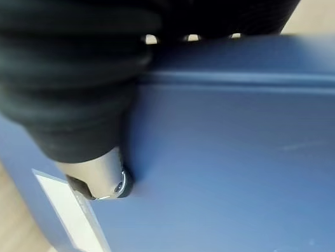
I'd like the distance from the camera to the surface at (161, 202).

99 millimetres.

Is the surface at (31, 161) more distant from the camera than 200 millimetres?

Nope.

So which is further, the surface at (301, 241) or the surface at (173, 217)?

The surface at (173, 217).

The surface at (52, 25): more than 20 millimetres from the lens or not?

Yep.

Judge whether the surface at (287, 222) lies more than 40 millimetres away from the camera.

Yep.

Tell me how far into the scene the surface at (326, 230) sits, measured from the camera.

67 millimetres.

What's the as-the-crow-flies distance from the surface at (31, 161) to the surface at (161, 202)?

110 millimetres.

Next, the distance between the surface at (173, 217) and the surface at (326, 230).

63 millimetres.

